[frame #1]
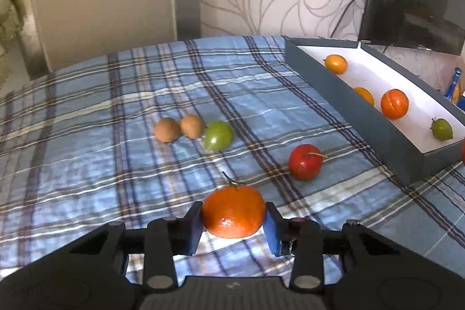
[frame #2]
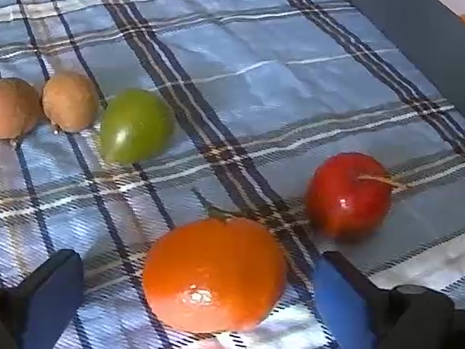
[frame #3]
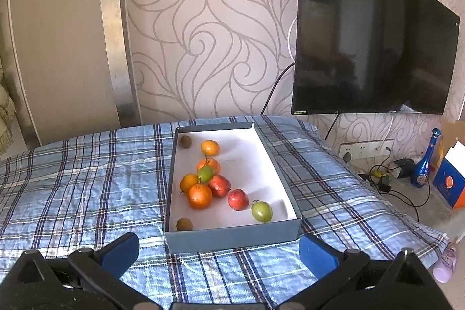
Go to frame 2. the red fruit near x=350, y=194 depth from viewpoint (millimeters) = 170
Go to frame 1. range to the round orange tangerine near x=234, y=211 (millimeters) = 128
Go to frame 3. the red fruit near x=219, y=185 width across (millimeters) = 32
